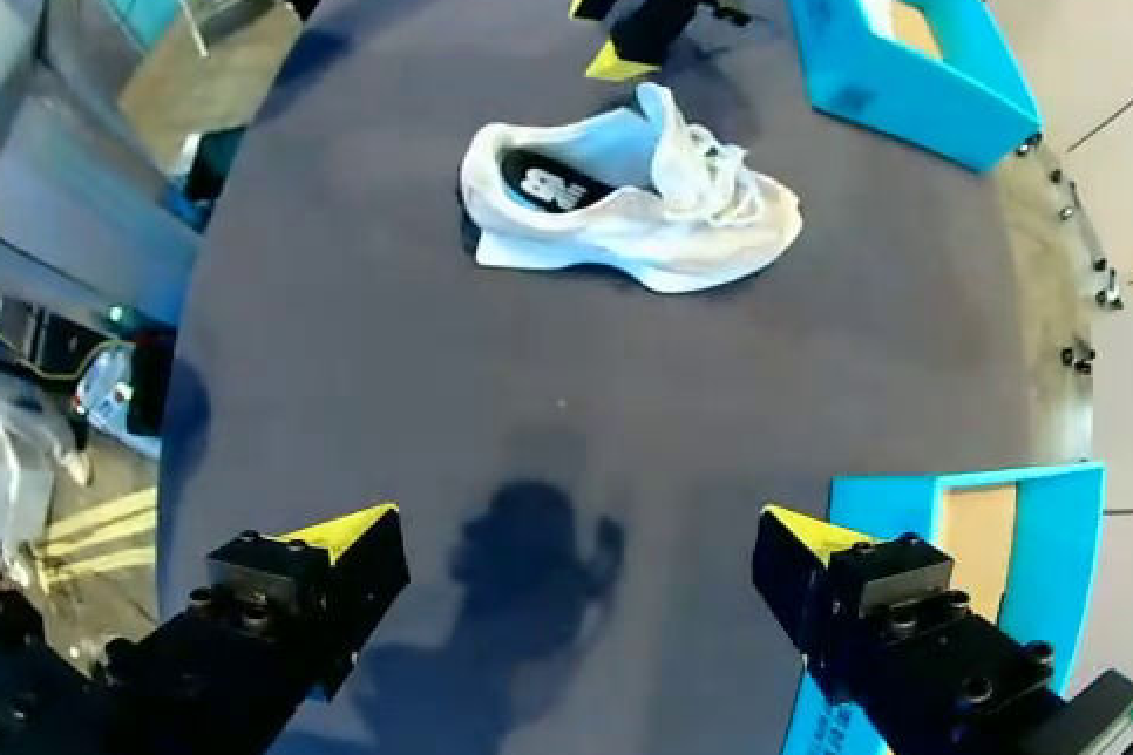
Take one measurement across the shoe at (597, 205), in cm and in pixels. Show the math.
Physical span: about 21.0 cm
Edge pixels: (482, 234), (744, 169)
Apparent span = sqrt((744 - 482)^2 + (234 - 169)^2) = 270 px
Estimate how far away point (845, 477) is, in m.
0.38
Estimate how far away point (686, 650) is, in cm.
35.2
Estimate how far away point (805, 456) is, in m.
0.40
